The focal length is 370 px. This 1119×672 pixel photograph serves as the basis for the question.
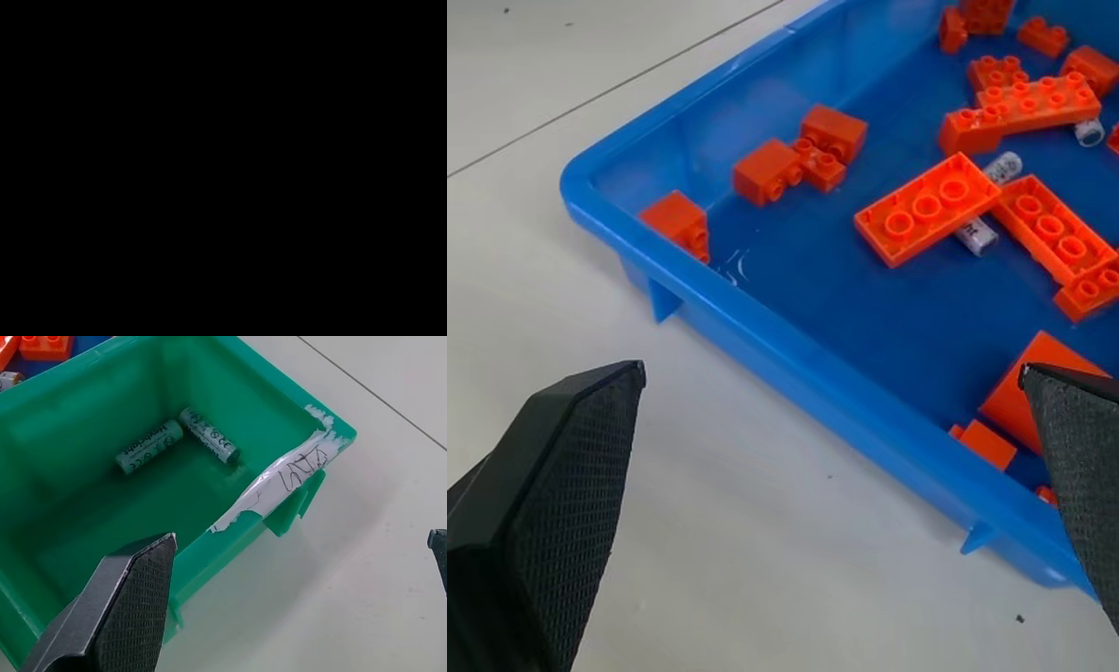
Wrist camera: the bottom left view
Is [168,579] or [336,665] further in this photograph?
[336,665]

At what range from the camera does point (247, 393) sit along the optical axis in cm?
21.3

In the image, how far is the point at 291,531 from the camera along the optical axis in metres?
0.238

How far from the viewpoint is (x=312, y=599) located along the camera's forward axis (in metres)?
0.219

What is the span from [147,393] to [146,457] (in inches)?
1.55

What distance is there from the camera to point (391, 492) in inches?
10.25

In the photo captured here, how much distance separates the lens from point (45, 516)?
229 mm

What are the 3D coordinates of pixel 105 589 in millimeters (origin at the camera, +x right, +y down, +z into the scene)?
(-21, 16, 68)

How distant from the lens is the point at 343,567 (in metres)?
0.231

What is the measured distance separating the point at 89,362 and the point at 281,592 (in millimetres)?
162

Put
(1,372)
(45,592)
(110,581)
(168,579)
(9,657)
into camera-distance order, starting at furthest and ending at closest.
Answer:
(1,372)
(45,592)
(9,657)
(168,579)
(110,581)

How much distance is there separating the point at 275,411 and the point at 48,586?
0.155 meters

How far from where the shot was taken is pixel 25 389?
0.183 metres

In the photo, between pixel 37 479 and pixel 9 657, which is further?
pixel 37 479

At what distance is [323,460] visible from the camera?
17.7cm

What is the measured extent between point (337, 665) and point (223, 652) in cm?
6.5

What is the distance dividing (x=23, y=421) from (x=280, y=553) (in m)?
0.156

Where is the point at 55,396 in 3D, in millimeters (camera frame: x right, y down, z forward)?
(-82, -53, 189)

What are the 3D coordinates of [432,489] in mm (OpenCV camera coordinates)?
(155, -11, 267)

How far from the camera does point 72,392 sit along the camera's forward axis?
0.194 m

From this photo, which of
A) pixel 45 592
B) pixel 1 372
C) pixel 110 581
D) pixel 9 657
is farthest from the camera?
pixel 1 372

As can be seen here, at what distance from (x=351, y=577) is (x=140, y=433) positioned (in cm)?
16.3

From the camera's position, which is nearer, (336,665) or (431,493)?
(336,665)
